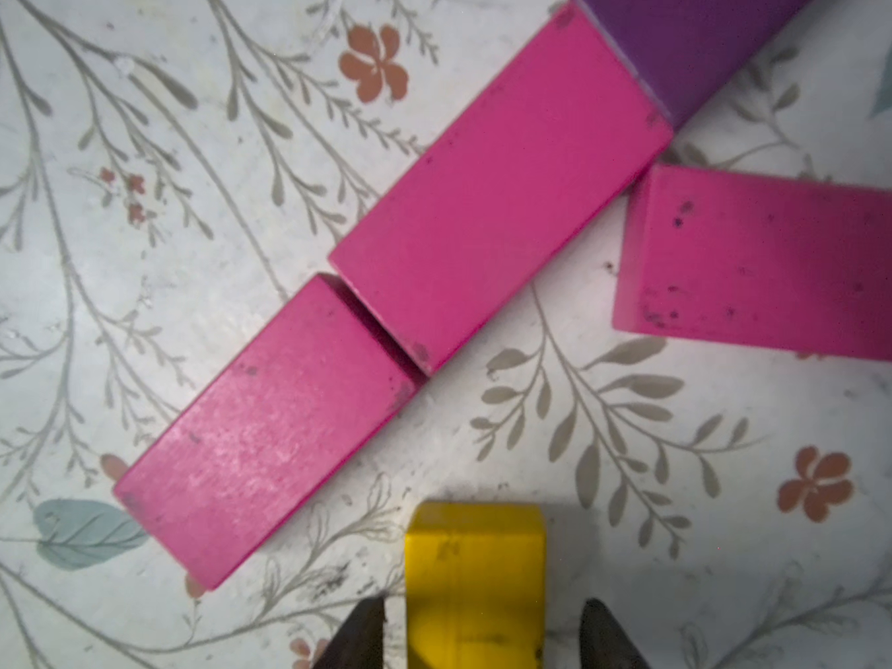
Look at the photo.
Prompt: If someone meant to list the slanted pink block at column 321, row 378 and the angled pink block at column 564, row 131 from right to left but mistakenly went left to right, which would they name first, the slanted pink block at column 321, row 378 or the angled pink block at column 564, row 131?
Response: the slanted pink block

Prompt: In a pixel editor, which arrow, right or left, would you hold to drag a marker placed on the purple block at column 683, row 32 over to the slanted pink block at column 321, row 378?
Response: left

Prompt: After swapping the purple block at column 683, row 32 with the slanted yellow block at column 471, row 547, is the purple block at column 683, row 32 on the left or right side of the slanted yellow block at column 471, row 547, as seen by the camera?
Response: left

